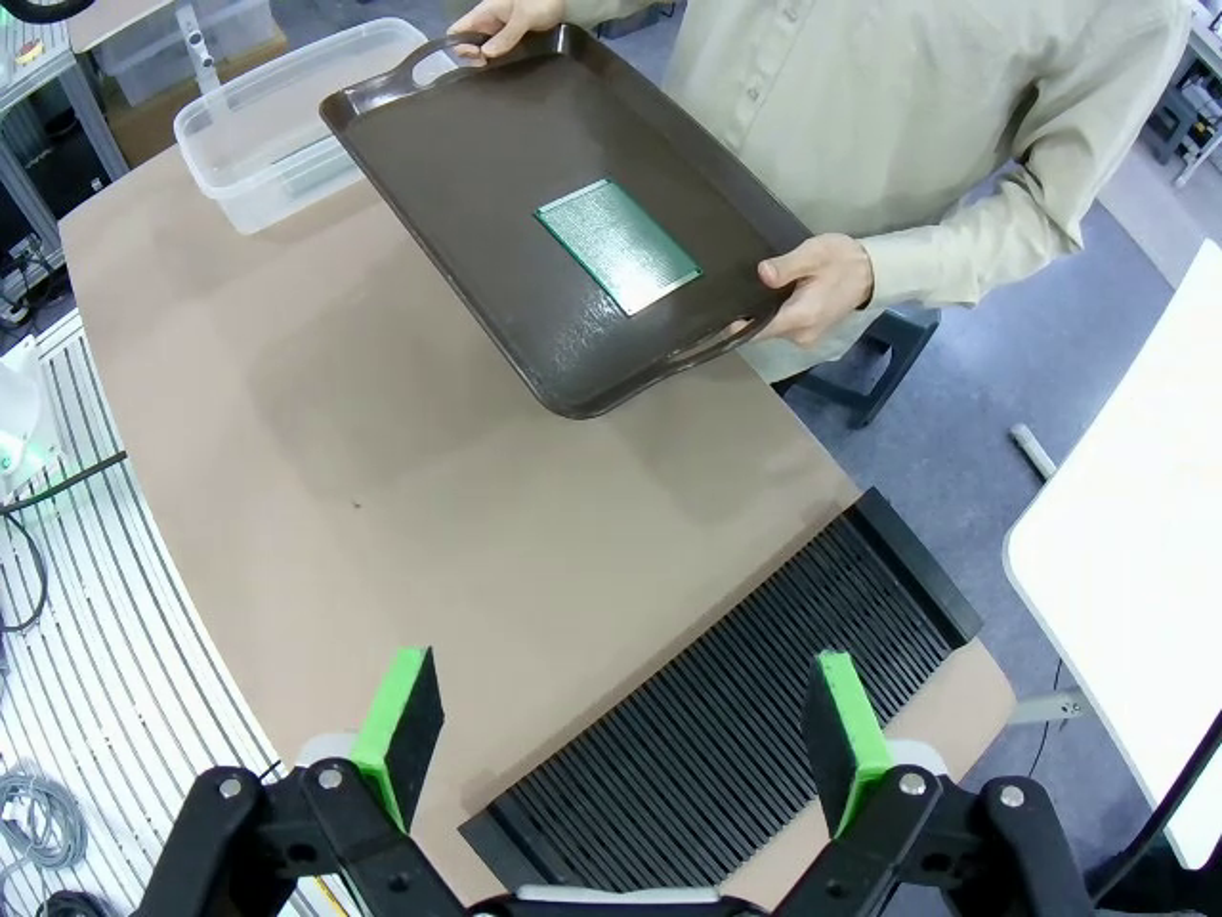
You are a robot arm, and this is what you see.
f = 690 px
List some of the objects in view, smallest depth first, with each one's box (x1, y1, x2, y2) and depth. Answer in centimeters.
1. green circuit board: [535, 180, 701, 315], 54.5 cm
2. black ribbed panel: [466, 493, 978, 890], 54.6 cm
3. white table: [1006, 243, 1222, 869], 68.4 cm
4. clear plastic container: [174, 19, 426, 235], 74.7 cm
5. clear plastic container: [95, 0, 277, 105], 125.6 cm
6. black stool: [773, 308, 939, 428], 141.9 cm

